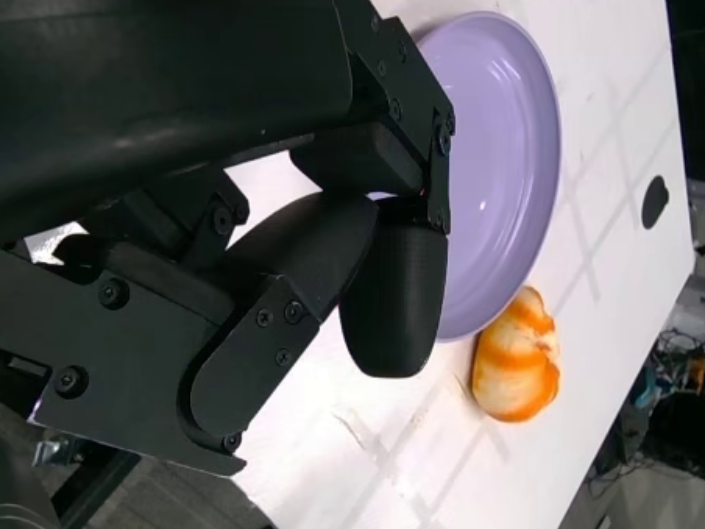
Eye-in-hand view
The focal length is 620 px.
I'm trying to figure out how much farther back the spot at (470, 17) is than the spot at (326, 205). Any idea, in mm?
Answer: 227mm.
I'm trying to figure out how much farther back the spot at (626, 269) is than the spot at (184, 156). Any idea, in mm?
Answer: 602mm.
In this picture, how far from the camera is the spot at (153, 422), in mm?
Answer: The spot at (153, 422) sits about 92mm away.
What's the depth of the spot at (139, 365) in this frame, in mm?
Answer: About 90mm.
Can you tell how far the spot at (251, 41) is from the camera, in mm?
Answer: Its depth is about 75mm.
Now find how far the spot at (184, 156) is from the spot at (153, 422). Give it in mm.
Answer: 44mm
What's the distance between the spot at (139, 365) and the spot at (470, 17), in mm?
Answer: The distance is about 328mm.
